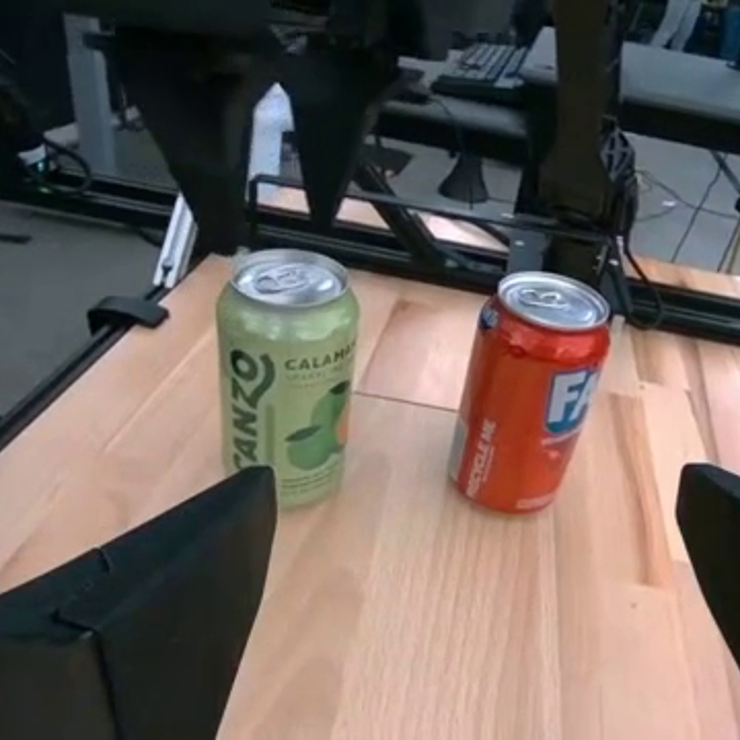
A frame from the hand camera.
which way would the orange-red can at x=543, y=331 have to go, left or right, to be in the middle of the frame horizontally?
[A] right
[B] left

[B] left

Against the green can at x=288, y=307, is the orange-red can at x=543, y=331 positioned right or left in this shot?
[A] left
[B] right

[B] right

